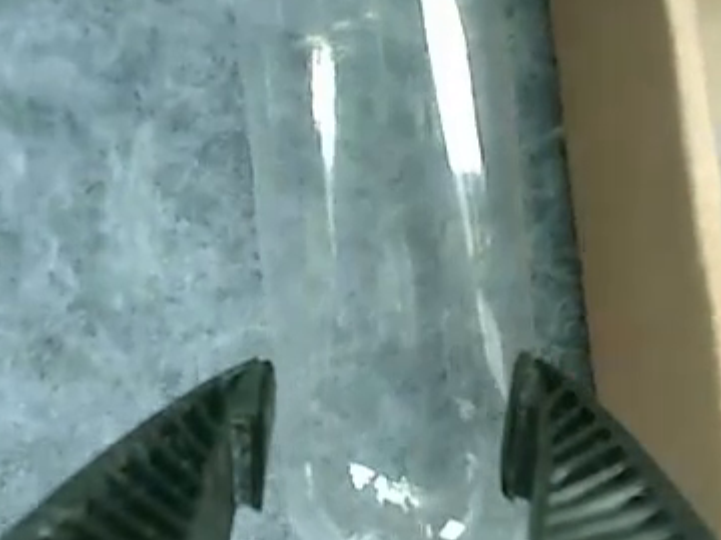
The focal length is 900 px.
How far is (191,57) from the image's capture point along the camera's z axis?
0.509ft

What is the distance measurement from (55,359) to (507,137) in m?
0.09

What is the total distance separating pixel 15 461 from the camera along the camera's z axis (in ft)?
0.49

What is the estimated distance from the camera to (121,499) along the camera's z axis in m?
0.10

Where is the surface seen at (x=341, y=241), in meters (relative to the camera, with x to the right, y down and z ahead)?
(-0.003, -0.005, 0.162)

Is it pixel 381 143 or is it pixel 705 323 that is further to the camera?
pixel 381 143

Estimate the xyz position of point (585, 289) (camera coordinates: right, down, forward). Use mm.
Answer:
(42, 3, 169)

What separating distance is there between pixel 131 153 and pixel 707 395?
10.0 centimetres

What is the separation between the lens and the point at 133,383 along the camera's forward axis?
0.15 m

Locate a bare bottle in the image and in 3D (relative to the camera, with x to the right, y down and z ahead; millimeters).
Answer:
(387, 183), at (5, -16, 162)

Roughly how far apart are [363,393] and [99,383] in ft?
0.15

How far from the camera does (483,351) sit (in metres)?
0.17

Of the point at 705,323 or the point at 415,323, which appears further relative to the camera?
the point at 415,323

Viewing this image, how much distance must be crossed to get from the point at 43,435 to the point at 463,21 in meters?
0.10

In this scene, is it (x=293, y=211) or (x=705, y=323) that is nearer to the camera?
(x=705, y=323)

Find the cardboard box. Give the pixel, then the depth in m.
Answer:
[647,141], 0.141 m

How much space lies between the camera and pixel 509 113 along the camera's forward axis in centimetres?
17.0

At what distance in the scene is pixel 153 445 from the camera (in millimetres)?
104

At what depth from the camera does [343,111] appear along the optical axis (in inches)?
6.35
